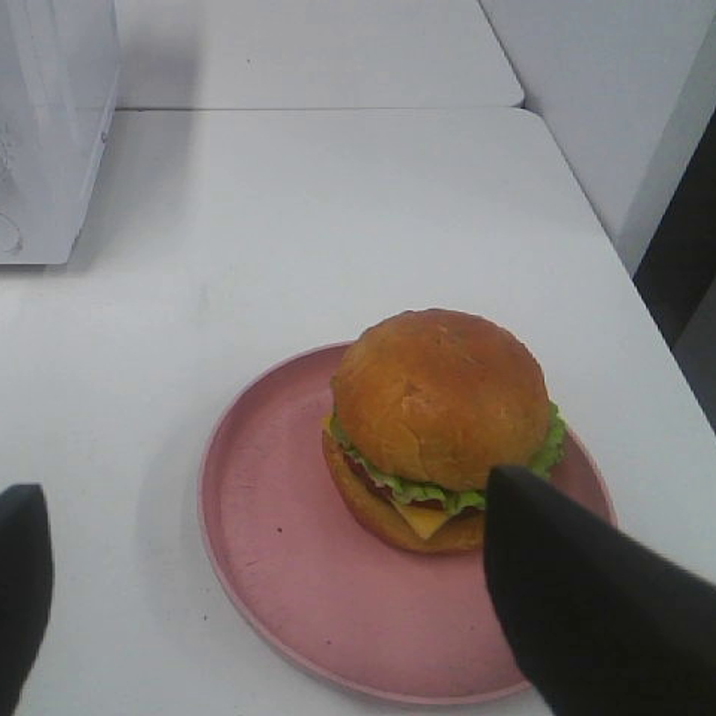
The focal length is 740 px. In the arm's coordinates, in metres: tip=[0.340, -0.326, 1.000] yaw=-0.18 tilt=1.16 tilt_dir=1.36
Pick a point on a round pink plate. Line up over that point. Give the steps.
Round pink plate: pixel (288, 582)
Going straight down, the gripper lands: below the image
Gap right in the image ≈ 0.031 m
Gap up in the image ≈ 0.122 m
Image right, in the arm's axes = (cos(yaw), sin(yaw)) = (cos(-0.18), sin(-0.18)) = (0.984, -0.179)
Image up, in the arm's axes = (-sin(yaw), cos(yaw)) = (0.179, 0.984)
Move = gap right × image right + gap up × image up = 0.031 × (0.984, -0.179) + 0.122 × (0.179, 0.984) = (0.052, 0.114) m
New position = tip + move = (0.340, -0.326) + (0.052, 0.114) = (0.392, -0.212) m
Distance to move = √(0.052² + 0.114²) = 0.125 m
Lined up to begin with (within 0.02 m)? 0.125 ≥ 0.02, so no
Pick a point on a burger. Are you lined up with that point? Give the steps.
Burger: pixel (437, 425)
Going straight down, the gripper lands: below the image
Gap right in the image ≈ 0.088 m
Gap up in the image ≈ 0.151 m
Image right, in the arm's axes = (cos(yaw), sin(yaw)) = (cos(-0.18), sin(-0.18)) = (0.984, -0.179)
Image up, in the arm's axes = (-sin(yaw), cos(yaw)) = (0.179, 0.984)
Move = gap right × image right + gap up × image up = 0.088 × (0.984, -0.179) + 0.151 × (0.179, 0.984) = (0.114, 0.133) m
New position = tip + move = (0.340, -0.326) + (0.114, 0.133) = (0.454, -0.193) m
Distance to move = √(0.114² + 0.133²) = 0.175 m
Lined up (within 0.02 m)? 0.175 ≥ 0.02, so no
